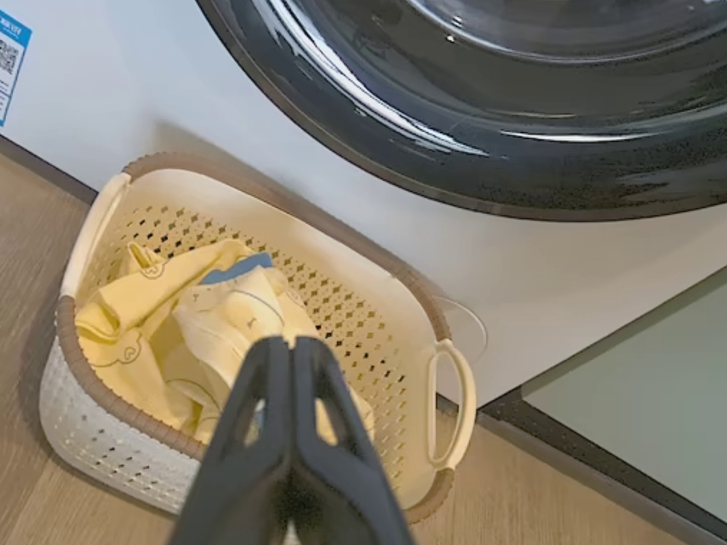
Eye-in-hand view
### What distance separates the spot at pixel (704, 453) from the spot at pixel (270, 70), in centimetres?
Around 54.6 centimeters

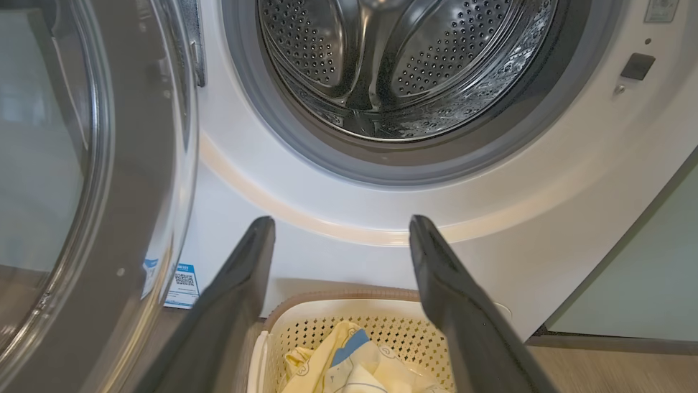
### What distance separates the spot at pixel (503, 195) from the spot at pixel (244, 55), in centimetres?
Around 30.2 centimeters

